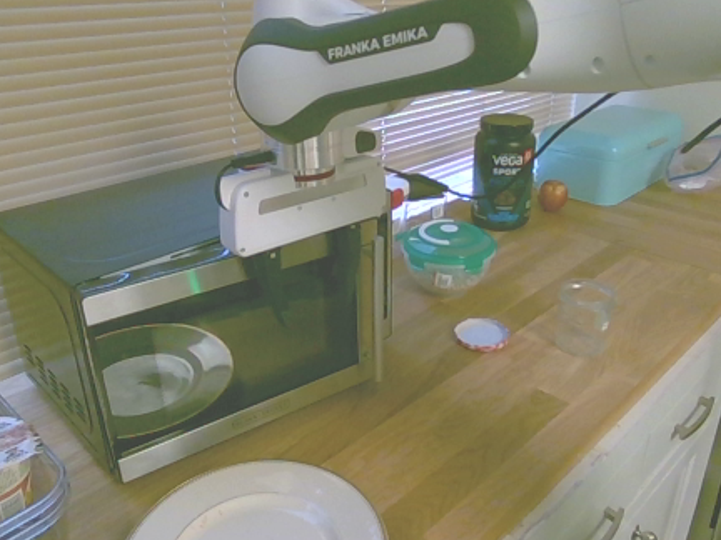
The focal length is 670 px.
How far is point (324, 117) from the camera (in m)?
0.519
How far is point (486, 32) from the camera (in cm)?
42.5
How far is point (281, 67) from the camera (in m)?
0.511
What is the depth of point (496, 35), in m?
0.424
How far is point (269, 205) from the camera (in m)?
0.674
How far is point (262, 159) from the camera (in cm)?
66.7
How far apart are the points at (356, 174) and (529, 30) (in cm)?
33.9
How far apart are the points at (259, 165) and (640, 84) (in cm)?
36.7
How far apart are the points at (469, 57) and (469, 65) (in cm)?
0.6
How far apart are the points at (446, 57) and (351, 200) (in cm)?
31.1
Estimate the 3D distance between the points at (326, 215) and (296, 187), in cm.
5.1
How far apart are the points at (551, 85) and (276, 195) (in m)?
0.315
